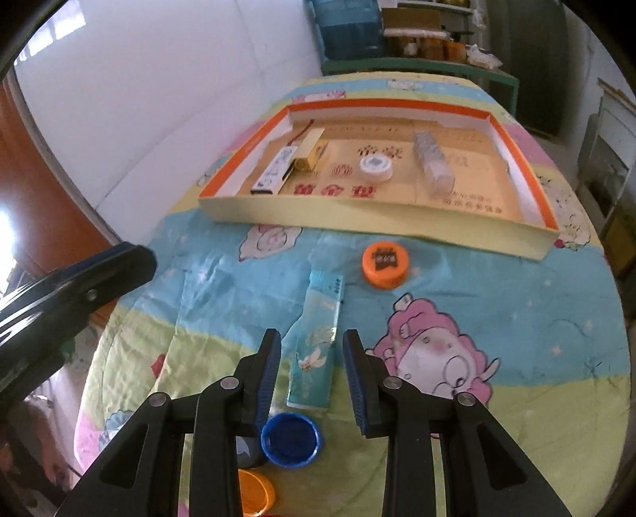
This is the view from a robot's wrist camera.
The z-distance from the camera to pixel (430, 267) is 0.147 m.
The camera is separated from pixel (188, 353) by 0.151 m.
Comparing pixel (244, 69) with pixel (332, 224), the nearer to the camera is pixel (332, 224).
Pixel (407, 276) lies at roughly 0.149 m from the camera.
